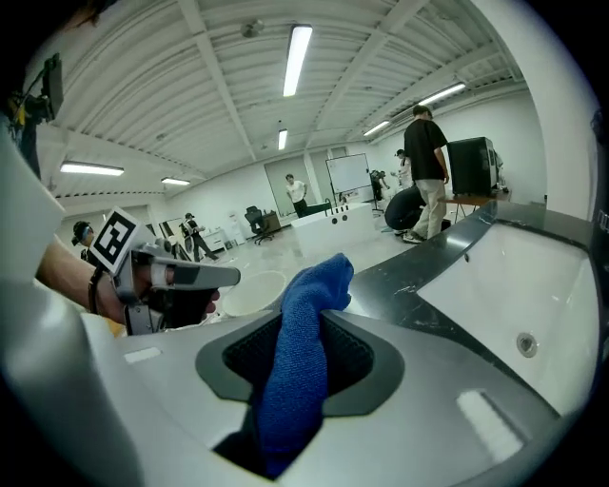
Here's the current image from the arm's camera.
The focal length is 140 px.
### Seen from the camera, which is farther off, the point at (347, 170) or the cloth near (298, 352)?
point at (347, 170)

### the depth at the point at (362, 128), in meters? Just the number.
3.890

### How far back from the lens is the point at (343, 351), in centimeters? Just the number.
7.6

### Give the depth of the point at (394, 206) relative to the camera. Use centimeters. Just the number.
185.4

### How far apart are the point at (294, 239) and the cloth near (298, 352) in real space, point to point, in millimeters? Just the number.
3737

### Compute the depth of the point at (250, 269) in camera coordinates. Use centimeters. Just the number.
276.8

